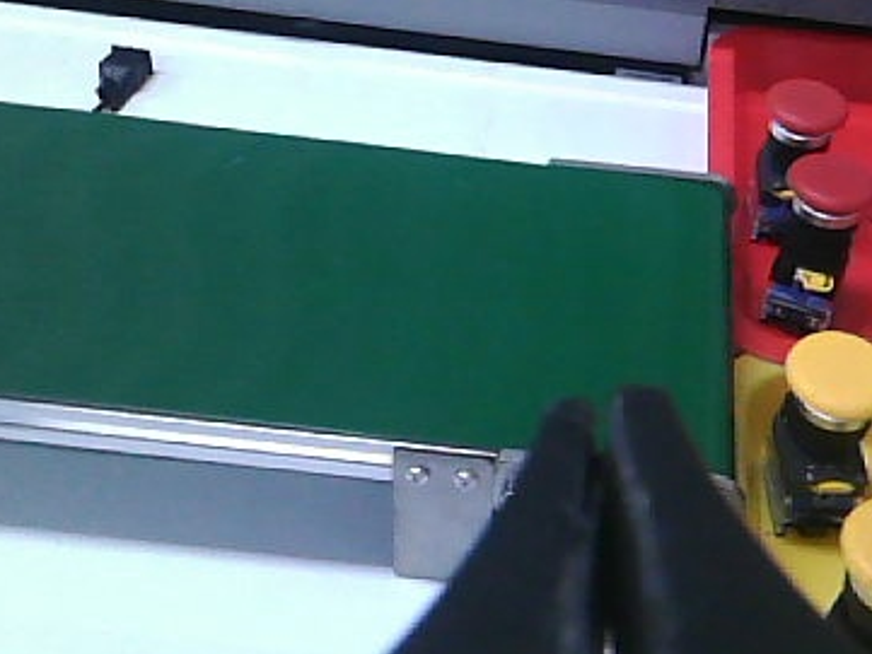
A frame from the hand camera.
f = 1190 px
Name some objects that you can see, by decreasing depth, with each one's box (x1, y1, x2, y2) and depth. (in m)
- small black object: [94, 46, 152, 113], 0.625 m
- small black object: [766, 393, 870, 536], 0.420 m

